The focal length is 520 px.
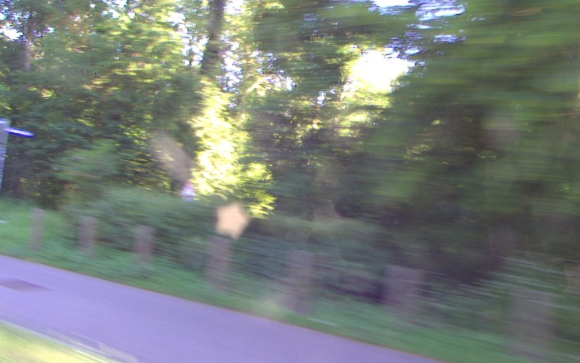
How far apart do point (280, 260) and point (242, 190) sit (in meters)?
1.92

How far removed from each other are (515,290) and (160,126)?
21.3 m

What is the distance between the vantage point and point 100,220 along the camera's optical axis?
11.1 metres

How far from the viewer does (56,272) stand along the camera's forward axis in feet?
31.0

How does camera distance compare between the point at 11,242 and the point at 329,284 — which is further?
the point at 11,242

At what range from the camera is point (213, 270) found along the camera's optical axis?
27.4 ft

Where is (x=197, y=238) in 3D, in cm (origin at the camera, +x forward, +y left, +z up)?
(1017, 183, -108)

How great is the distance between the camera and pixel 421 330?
6921 mm

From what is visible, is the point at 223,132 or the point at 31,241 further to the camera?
the point at 223,132

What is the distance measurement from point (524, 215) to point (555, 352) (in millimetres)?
1916

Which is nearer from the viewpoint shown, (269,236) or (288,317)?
(288,317)

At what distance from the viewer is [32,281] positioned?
27.7ft

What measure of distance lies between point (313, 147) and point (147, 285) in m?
3.84

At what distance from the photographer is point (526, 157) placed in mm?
5573

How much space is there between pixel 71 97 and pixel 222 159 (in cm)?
1850

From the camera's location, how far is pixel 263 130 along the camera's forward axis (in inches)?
395

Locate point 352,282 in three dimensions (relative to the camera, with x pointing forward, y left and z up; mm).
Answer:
(8210, -1001, -1569)

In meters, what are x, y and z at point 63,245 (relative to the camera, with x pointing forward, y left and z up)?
(11.46, 5.04, -1.37)

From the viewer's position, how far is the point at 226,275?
9.23 meters

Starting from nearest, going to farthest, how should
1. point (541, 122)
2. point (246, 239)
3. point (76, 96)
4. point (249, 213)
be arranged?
point (541, 122) → point (246, 239) → point (249, 213) → point (76, 96)

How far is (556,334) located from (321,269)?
3.66m

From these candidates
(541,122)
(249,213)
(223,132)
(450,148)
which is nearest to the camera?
(541,122)

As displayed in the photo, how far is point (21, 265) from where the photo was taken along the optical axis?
32.5 ft
